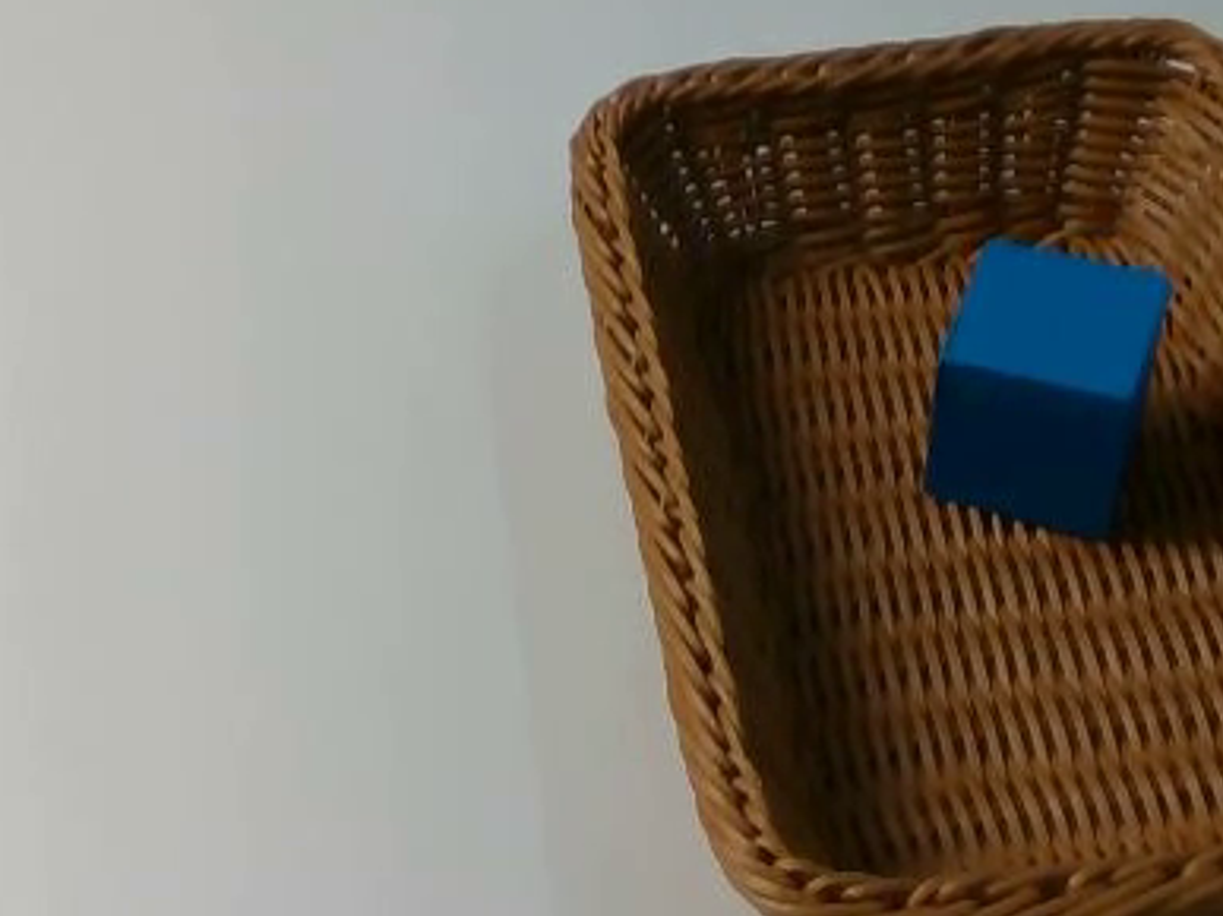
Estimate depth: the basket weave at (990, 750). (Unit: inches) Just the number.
18.3
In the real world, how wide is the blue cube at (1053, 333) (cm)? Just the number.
4.9
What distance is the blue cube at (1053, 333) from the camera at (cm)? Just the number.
48.4
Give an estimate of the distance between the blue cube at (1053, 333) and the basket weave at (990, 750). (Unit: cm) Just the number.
10.6
